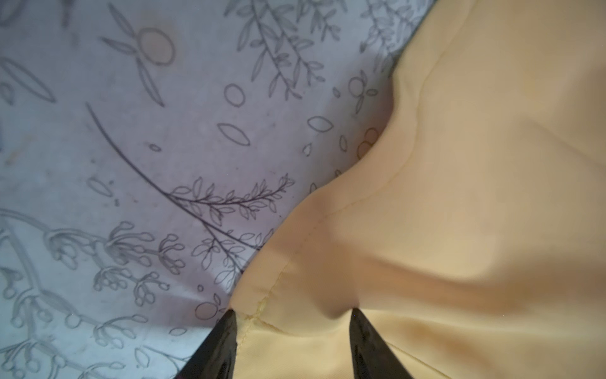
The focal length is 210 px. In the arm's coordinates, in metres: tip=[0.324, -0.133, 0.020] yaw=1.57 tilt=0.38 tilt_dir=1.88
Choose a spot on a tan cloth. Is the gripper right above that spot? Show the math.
Tan cloth: at (514, 191)
Where the gripper would land: (295, 316)
Error right in the image ≈ 0.093 m
Error up in the image ≈ 0.050 m
Image right, in the arm's axes = (cos(yaw), sin(yaw)) = (cos(1.57), sin(1.57)) = (0.001, 1.000)
Image up, in the arm's axes = (-sin(yaw), cos(yaw)) = (-1.000, 0.001)
Move = error right × image right + error up × image up = 0.093 × (0.001, 1.000) + 0.050 × (-1.000, 0.001) = (-0.050, 0.093) m
New position = tip + move = (0.324, -0.133) + (-0.050, 0.093) = (0.274, -0.040) m
Length of the move = √((-0.050)² + 0.093²) = 0.106 m
Lined up (within 0.02 m)? 0.106 ≥ 0.02, so no
